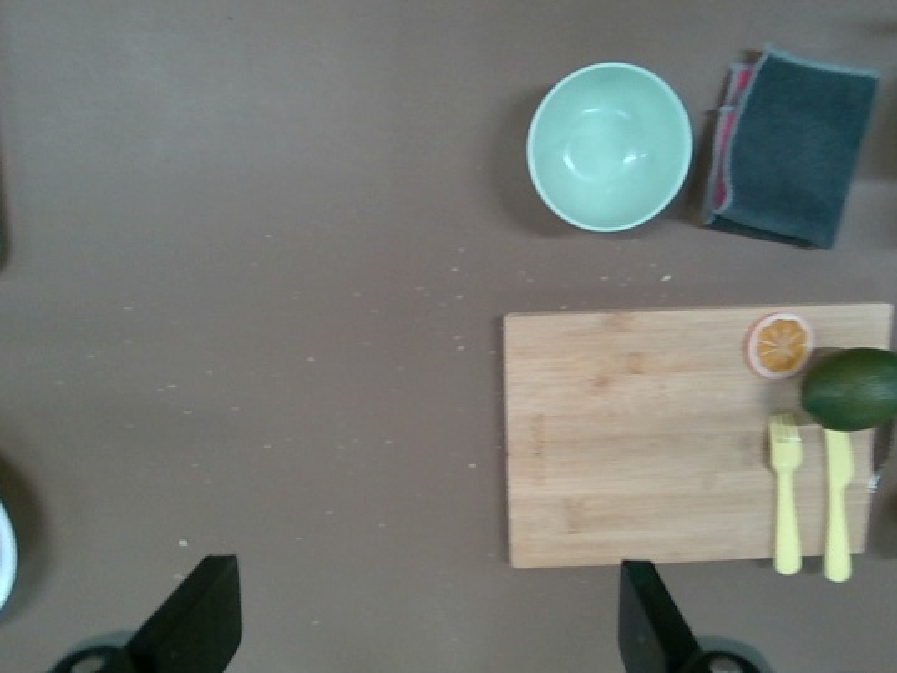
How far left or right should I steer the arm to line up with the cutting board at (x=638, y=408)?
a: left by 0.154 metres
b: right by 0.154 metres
b: right by 0.154 metres

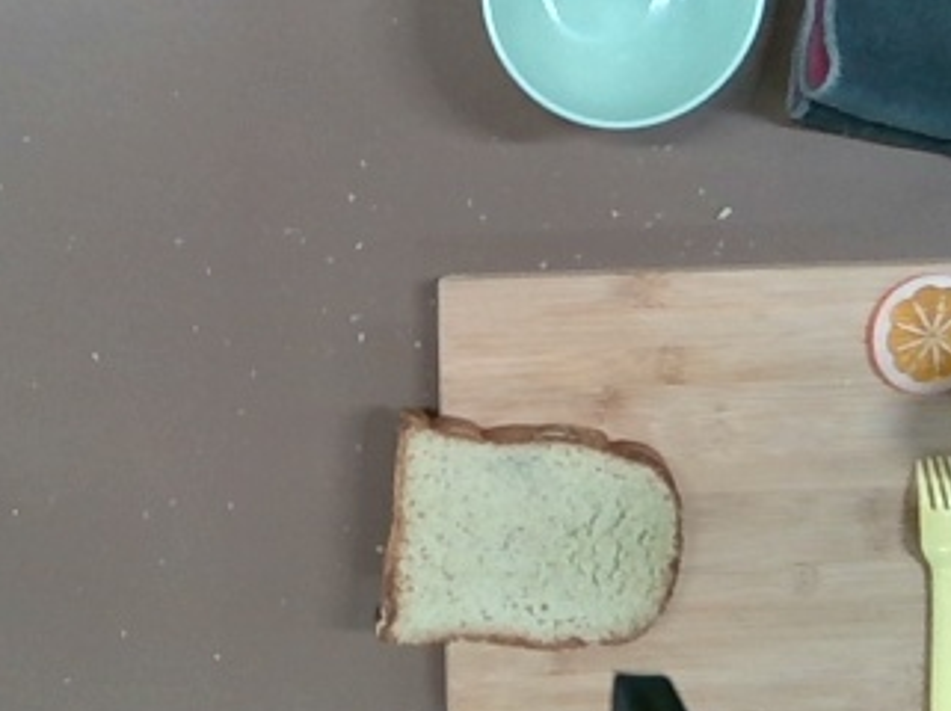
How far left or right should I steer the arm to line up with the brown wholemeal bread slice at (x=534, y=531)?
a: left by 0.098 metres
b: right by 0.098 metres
b: right by 0.098 metres

